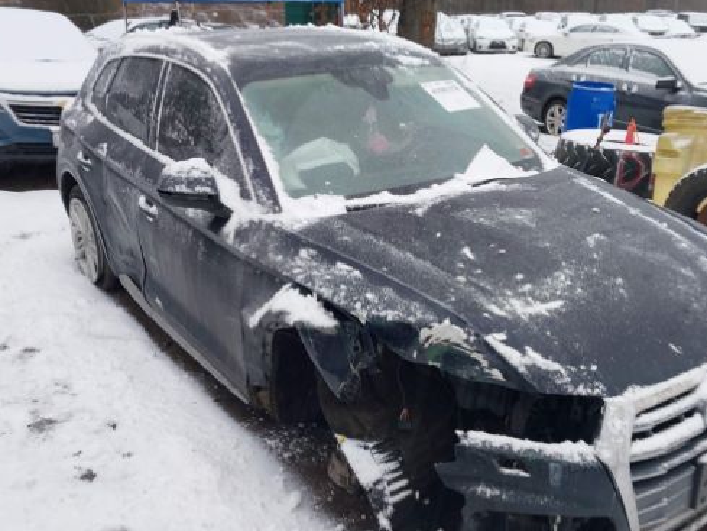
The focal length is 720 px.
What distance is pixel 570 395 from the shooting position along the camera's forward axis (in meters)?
2.12

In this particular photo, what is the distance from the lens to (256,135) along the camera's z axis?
3125 mm

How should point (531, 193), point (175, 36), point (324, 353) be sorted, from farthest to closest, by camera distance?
point (175, 36) > point (531, 193) > point (324, 353)

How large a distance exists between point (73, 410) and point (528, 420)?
239 cm

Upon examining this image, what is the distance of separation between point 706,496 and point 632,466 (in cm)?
40

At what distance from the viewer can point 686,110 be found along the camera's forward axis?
5898 mm

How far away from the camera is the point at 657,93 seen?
9.12 m

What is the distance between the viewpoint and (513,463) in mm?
2145

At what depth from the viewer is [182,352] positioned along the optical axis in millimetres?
4216

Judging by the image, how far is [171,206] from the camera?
345 cm

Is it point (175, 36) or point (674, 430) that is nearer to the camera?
point (674, 430)

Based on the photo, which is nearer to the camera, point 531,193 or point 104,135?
point 531,193

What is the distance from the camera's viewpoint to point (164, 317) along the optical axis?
12.4ft

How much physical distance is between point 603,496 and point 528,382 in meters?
0.39

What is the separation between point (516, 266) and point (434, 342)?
0.49 metres

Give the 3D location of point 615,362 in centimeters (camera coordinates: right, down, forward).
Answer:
(80, 30, 220)

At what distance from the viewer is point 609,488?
2.08 metres

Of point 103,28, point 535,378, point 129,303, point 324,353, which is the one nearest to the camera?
point 535,378

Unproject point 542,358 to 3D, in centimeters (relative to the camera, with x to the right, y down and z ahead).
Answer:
(57, 28, 217)

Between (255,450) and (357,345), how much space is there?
42.5 inches

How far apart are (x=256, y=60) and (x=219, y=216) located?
0.85m

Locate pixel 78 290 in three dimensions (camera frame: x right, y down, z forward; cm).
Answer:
(-192, 17, 504)

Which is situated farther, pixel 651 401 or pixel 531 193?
pixel 531 193
